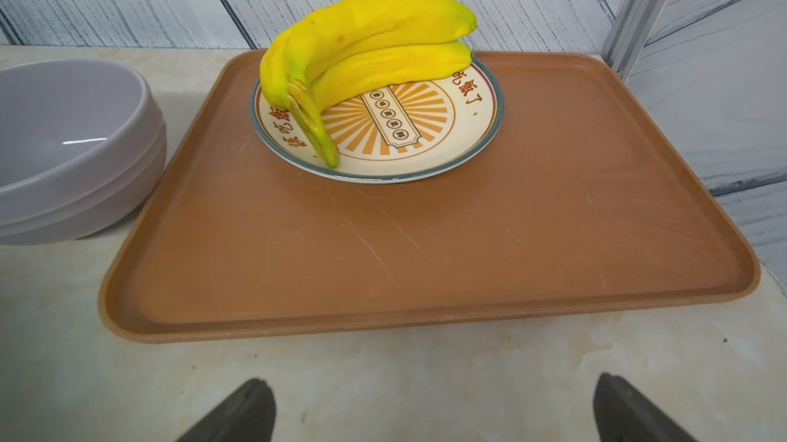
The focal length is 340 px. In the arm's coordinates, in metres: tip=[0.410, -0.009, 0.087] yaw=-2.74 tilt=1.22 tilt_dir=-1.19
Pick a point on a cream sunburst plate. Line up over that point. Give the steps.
Cream sunburst plate: pixel (410, 130)
Spot straight below the gripper: (426, 438)
Gap right in the image ≈ -0.018 m
Gap up in the image ≈ 0.189 m
Image right, in the arm's axes = (cos(yaw), sin(yaw)) = (cos(-2.74), sin(-2.74)) = (-0.920, -0.391)
Image up, in the arm's axes = (-sin(yaw), cos(yaw)) = (0.391, -0.920)
Move = gap right × image right + gap up × image up = -0.018 × (-0.920, -0.391) + 0.189 × (0.391, -0.920) = (0.090, -0.167) m
Goal = tip + move = (0.410, -0.009) + (0.090, -0.167) = (0.500, -0.176) m
Distance to move = √(0.090² + (-0.167)²) = 0.190 m
Lined up to begin with (within 0.02 m)? 0.190 ≥ 0.02, so no
